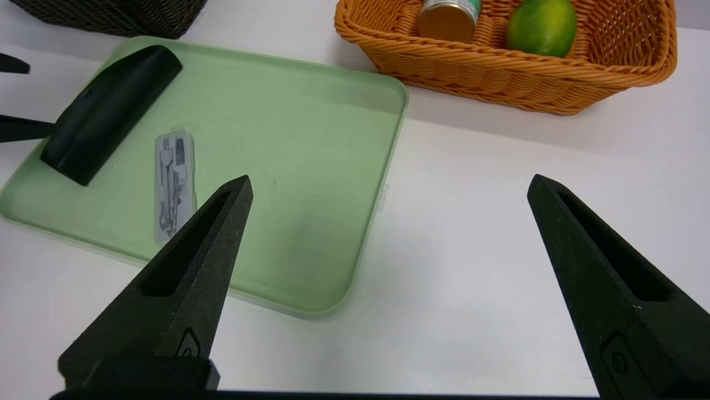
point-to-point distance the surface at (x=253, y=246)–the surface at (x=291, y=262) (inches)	1.6
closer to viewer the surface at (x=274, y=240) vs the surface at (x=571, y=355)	surface at (x=571, y=355)
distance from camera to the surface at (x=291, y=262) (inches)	12.8
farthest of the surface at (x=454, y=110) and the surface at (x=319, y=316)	surface at (x=454, y=110)
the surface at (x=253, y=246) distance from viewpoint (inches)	13.1
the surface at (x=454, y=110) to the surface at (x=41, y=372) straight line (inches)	17.8
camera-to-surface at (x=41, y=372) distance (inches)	11.5
